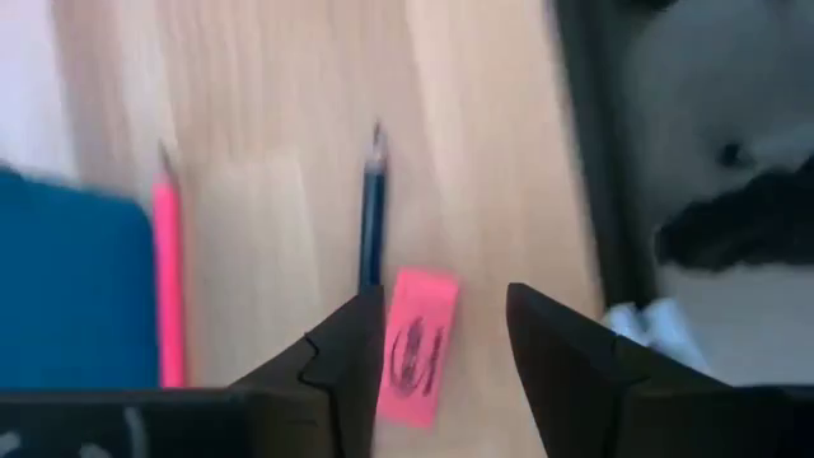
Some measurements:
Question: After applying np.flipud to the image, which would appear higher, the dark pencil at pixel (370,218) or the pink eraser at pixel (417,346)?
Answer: The pink eraser

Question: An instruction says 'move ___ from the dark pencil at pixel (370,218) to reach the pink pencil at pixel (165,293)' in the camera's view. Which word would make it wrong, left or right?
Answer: Right

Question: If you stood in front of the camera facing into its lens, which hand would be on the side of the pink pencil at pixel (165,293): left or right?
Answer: Right

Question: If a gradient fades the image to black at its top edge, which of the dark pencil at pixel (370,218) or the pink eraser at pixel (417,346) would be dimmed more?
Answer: The dark pencil

